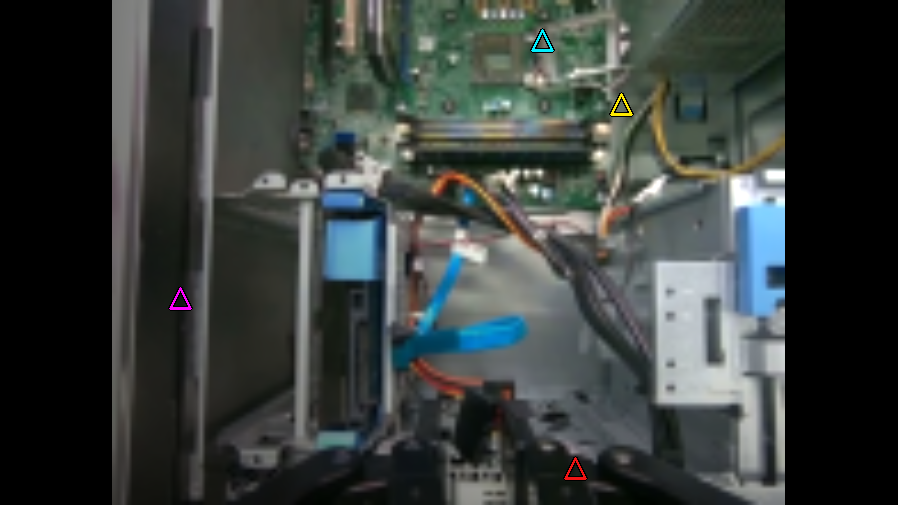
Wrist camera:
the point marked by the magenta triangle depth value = 173 millimeters
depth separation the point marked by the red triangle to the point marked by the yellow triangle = 236 millimeters
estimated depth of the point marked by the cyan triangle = 326 millimeters
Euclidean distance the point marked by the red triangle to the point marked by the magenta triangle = 163 millimeters
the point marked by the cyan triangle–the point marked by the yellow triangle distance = 82 millimeters
